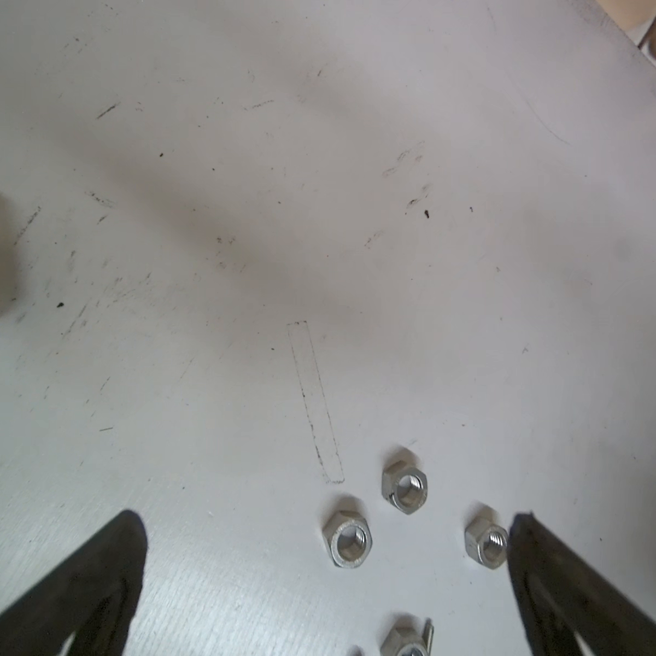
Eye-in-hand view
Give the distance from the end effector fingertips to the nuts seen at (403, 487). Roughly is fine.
Around 14cm
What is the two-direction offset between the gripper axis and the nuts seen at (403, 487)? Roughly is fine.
Right: 5cm, then down: 9cm
